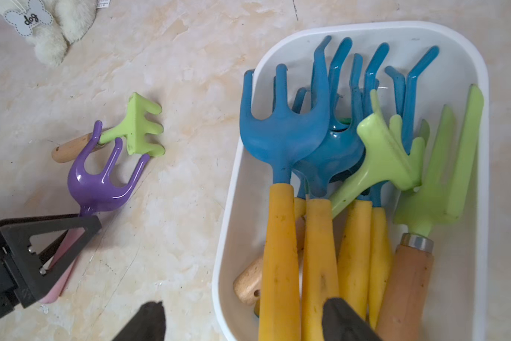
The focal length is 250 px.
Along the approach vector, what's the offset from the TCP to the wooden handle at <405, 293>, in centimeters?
approximately 5.4 cm

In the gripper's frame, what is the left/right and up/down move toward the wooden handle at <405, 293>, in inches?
4.2 in to the right / 1.9 in down

